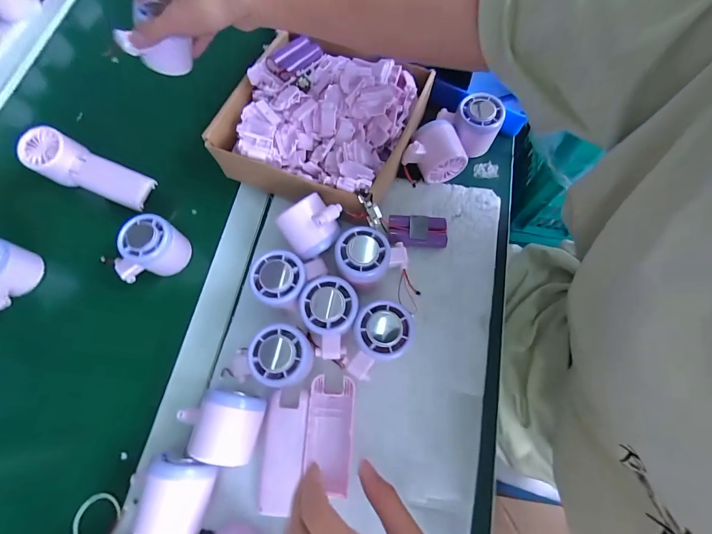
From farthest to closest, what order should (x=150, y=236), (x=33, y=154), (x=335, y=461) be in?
(x=33, y=154), (x=150, y=236), (x=335, y=461)

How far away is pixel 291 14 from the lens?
12.14 inches

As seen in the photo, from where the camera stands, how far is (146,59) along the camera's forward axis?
0.377 meters

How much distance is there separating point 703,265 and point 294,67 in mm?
412

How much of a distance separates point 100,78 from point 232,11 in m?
0.504

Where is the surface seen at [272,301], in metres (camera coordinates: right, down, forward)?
(-0.080, 0.033, 0.320)

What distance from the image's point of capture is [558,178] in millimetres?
570

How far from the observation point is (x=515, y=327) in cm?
45.0

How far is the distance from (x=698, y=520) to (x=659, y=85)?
253mm

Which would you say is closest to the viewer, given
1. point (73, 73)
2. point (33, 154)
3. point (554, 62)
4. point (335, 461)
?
point (554, 62)

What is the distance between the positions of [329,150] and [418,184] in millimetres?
117

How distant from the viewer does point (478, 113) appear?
423mm

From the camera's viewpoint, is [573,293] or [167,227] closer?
[573,293]

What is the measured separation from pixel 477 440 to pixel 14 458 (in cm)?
70.4

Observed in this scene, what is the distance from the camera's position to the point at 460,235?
39.1 centimetres

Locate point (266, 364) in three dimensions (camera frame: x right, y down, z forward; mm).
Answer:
(-79, 86, 298)

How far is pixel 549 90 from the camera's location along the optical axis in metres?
0.257

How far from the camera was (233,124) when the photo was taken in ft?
1.335

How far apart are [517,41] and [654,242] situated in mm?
170

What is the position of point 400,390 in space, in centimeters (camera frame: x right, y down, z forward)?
(4.5, 12.5, 33.9)

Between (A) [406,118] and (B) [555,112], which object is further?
(A) [406,118]

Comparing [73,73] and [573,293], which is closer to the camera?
[573,293]

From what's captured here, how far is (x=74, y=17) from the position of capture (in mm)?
616
